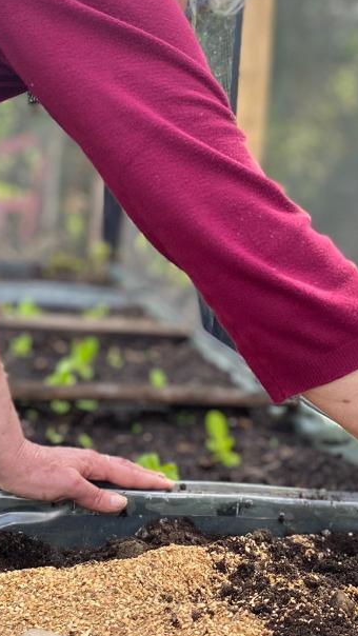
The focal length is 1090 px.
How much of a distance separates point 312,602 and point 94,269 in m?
6.11

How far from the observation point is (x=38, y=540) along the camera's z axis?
1.86 metres

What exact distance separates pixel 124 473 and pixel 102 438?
1.41 meters

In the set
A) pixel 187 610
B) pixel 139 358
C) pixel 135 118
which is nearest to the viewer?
pixel 135 118

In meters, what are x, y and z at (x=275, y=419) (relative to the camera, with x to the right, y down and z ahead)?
(0.32, 0.34, 3.63)

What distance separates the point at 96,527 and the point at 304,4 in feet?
28.0

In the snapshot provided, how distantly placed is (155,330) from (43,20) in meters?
3.75

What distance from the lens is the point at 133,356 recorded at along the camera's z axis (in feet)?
15.4

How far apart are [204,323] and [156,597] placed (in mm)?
600

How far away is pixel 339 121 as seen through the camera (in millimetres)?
9050

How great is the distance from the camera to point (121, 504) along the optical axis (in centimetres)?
190

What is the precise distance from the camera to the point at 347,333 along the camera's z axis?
4.06 ft

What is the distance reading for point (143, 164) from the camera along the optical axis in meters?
1.21

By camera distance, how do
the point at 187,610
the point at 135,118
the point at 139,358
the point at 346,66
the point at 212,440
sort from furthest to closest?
the point at 346,66
the point at 139,358
the point at 212,440
the point at 187,610
the point at 135,118

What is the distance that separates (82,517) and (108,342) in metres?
3.04

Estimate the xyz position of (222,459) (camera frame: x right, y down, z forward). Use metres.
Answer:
(0.12, 0.40, 3.11)

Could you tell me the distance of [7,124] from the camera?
11.9 metres

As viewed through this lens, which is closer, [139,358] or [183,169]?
[183,169]

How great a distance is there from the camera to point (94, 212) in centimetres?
839

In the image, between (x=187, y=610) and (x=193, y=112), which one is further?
(x=187, y=610)

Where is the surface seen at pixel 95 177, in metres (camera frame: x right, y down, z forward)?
(-0.68, -1.14, 8.78)

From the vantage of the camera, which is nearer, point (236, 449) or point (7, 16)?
point (7, 16)

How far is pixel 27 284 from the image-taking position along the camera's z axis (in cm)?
660
